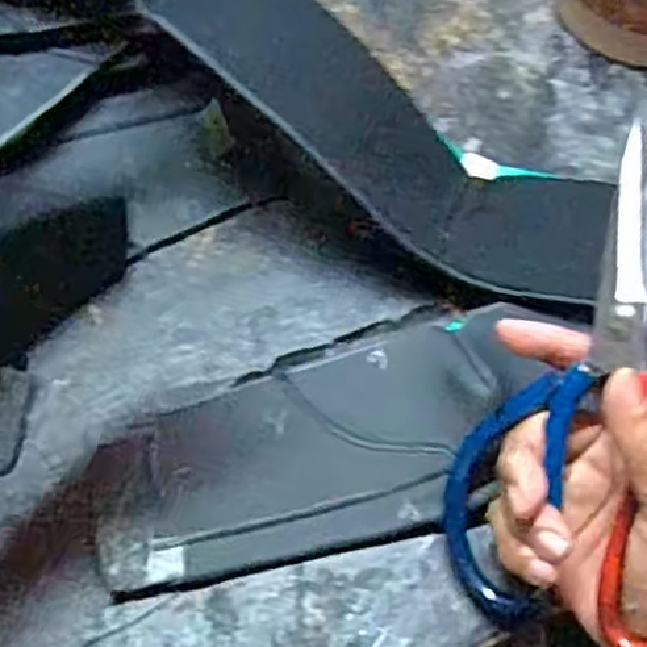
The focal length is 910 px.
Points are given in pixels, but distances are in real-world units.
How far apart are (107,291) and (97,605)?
146 millimetres

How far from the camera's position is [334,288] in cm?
44.6

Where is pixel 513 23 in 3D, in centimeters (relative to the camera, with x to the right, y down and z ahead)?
(11.3, -17.6, 53.5)

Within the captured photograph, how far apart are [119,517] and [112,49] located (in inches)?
8.83

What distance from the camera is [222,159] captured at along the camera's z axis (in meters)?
0.469

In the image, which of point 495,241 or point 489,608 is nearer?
point 489,608

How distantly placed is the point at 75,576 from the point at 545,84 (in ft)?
1.164

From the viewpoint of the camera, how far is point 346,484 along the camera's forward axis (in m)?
0.387

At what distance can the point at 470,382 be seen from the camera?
1.278ft

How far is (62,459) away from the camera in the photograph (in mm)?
402

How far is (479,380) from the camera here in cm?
38.9

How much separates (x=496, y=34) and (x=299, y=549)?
12.67 inches

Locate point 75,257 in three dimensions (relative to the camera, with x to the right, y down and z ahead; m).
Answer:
(-0.113, -0.030, 0.438)

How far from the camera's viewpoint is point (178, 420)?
0.396 m

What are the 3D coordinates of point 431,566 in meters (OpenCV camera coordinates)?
(0.046, 0.102, 0.376)

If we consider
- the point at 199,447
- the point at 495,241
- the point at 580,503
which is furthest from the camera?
the point at 495,241

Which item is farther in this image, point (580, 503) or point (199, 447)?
point (199, 447)

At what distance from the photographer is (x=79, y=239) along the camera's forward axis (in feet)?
1.442

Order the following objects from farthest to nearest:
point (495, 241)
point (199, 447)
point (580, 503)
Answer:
point (495, 241), point (199, 447), point (580, 503)

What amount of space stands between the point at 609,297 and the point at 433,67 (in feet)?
0.767

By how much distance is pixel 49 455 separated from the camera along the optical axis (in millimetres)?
402

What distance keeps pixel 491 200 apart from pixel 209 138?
5.69 inches
